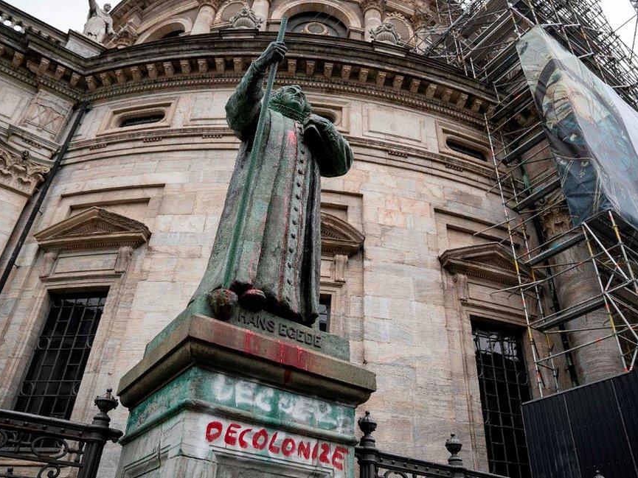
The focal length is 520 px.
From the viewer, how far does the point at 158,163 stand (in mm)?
13717

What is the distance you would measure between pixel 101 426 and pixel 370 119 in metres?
12.0

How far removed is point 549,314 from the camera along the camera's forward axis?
12230 mm

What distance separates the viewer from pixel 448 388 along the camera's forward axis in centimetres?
1033

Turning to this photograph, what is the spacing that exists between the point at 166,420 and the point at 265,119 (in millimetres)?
2597

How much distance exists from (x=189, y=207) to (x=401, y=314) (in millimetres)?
5562

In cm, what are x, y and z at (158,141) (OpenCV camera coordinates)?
(-436, -267, 1421)

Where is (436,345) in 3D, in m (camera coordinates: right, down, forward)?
(2.41, 2.18, 10.78)

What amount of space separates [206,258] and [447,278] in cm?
545

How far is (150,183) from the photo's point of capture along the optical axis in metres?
13.2

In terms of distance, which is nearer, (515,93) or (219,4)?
(515,93)

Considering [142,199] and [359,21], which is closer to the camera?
[142,199]

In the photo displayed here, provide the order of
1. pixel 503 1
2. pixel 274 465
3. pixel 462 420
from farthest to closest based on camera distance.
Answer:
pixel 503 1
pixel 462 420
pixel 274 465

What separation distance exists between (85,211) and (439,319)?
8.54m

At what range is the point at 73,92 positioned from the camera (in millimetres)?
15817

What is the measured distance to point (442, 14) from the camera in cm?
2301

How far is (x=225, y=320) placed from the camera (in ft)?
11.3

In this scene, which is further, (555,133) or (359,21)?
(359,21)

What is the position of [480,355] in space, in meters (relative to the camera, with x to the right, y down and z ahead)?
(3.58, 2.58, 11.63)

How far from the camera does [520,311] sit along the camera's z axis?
40.1ft

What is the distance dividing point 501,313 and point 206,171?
26.0 feet

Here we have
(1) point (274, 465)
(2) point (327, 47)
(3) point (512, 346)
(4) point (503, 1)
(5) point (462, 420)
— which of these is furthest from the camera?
(4) point (503, 1)

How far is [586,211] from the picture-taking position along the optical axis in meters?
11.4
